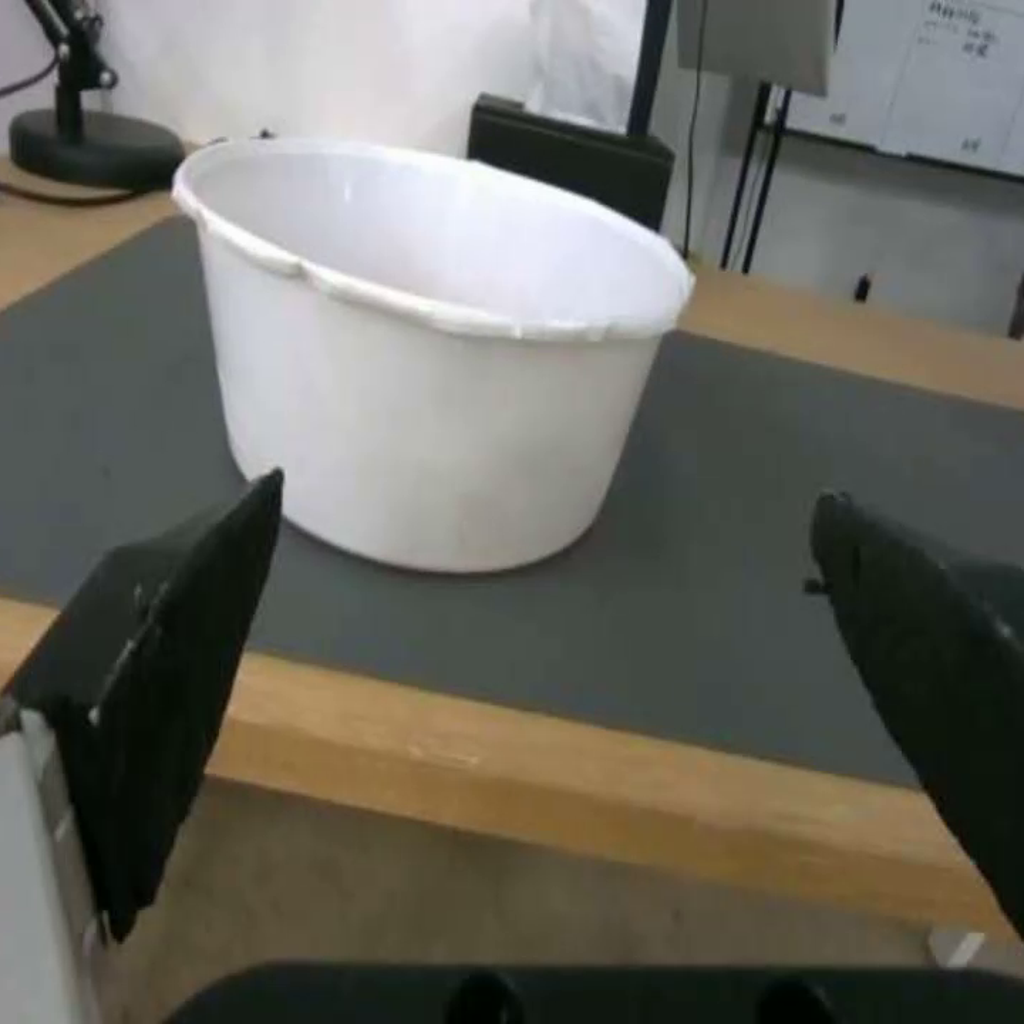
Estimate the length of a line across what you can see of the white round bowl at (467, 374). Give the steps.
Real span ≈ 17.9 cm
Edges: (205, 287), (630, 429)
Apparent span = sqrt((630 - 205)^2 + (429 - 287)^2) = 448 px
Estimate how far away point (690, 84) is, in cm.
263.9
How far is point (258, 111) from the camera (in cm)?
78.4
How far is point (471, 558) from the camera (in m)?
0.28
